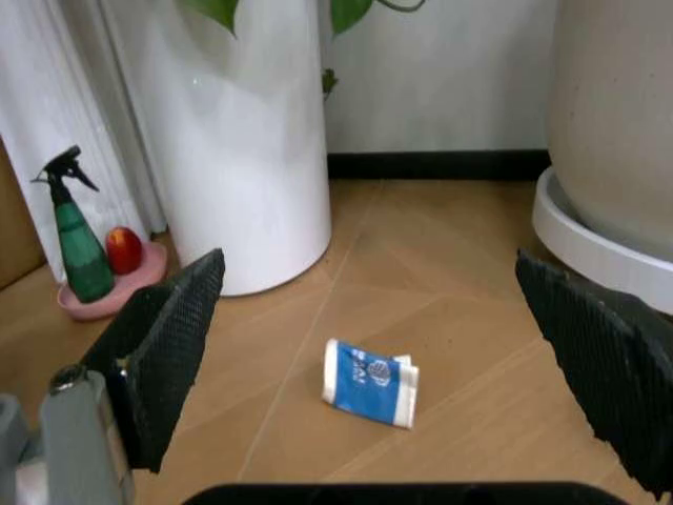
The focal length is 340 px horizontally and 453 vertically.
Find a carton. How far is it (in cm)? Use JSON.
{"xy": [369, 384], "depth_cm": 41.7}
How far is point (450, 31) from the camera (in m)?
0.819
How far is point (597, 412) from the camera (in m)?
0.086
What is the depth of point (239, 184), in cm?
57.1
